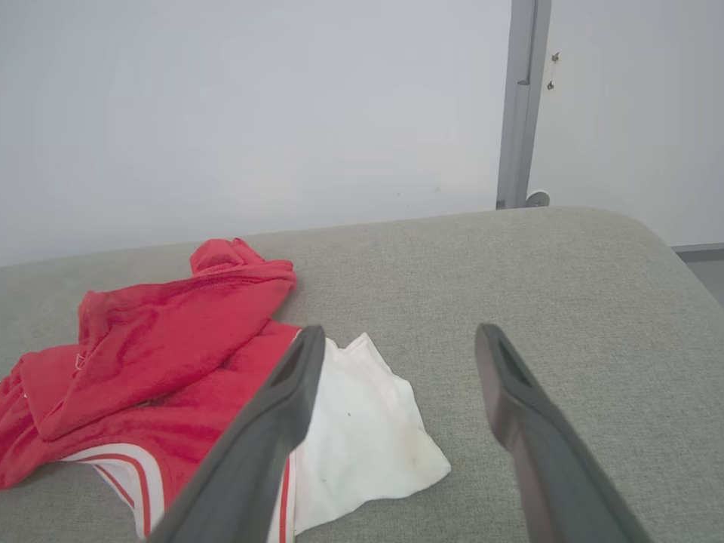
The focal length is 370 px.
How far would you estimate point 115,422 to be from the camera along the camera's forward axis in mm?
268

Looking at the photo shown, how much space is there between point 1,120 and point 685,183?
1165mm

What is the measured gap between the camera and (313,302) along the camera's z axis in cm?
37.5

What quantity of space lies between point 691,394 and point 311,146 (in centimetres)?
54.7

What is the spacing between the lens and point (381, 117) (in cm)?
55.9

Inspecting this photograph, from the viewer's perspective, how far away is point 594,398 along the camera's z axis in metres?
0.256

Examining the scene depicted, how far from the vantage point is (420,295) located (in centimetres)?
35.9

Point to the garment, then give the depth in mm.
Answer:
[160,354], 292 mm

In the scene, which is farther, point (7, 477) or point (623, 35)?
point (623, 35)

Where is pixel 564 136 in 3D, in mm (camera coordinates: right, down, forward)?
(350, -233, 616)

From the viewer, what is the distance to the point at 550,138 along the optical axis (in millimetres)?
620

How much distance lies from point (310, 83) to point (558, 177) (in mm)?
468

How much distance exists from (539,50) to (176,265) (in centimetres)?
58.5

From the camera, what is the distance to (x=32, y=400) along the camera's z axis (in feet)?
0.887

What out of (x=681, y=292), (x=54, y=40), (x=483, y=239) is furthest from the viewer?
(x=54, y=40)

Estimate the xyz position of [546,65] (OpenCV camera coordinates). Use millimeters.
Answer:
(282, -316, 545)

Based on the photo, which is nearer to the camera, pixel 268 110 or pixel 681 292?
pixel 681 292

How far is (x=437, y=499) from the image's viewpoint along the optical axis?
231 mm
